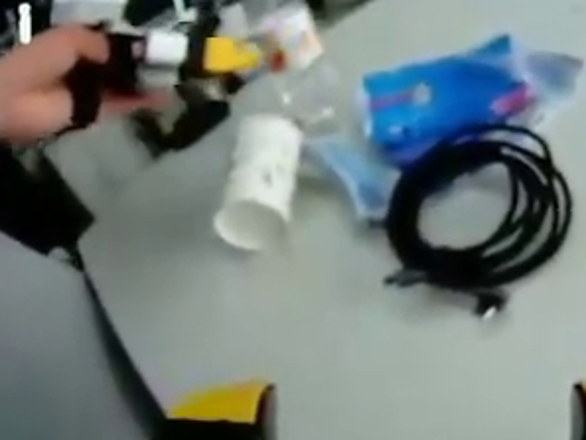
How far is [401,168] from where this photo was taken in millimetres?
285

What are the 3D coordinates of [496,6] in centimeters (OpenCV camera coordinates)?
(25.5, -28.8, 45.8)

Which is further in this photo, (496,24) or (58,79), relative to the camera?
(496,24)

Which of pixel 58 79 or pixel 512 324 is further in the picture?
pixel 58 79

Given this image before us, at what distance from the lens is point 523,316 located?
16.7cm

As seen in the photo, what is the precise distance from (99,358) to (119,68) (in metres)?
0.234

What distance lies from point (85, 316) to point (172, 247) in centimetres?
11.4

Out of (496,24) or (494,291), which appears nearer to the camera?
(494,291)

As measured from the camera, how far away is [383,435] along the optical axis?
164 millimetres

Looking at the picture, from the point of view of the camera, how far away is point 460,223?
0.749ft

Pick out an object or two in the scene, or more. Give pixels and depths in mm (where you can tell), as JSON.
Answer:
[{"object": "packet", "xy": [440, 93], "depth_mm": 298}, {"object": "white paper cup", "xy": [253, 182], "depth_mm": 277}, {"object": "bottle", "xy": [283, 34], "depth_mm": 358}, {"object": "cable", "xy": [480, 202]}]

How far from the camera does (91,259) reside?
46.3cm

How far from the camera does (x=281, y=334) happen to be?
23.8 centimetres

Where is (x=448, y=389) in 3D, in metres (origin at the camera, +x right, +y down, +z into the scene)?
(0.064, 0.075, 0.163)

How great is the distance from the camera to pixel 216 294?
29.6cm

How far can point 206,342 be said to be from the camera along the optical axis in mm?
265

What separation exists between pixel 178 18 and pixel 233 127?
196mm

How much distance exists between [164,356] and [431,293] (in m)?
0.187
